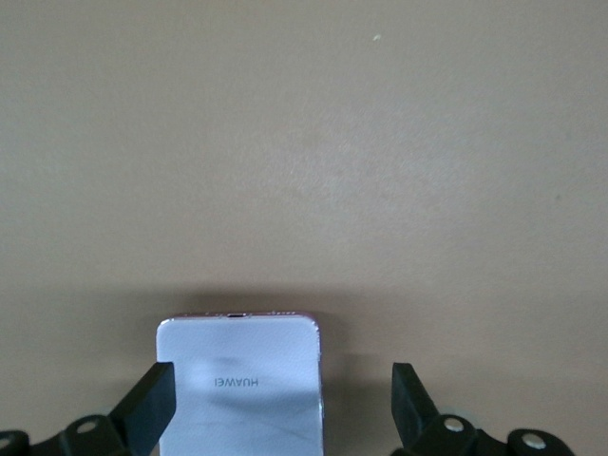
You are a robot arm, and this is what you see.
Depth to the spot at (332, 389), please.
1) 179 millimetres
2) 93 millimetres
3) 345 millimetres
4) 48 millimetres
1) 179 millimetres
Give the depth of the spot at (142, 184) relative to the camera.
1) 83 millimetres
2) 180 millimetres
2) 180 millimetres
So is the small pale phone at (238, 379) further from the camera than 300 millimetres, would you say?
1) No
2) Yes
1) No
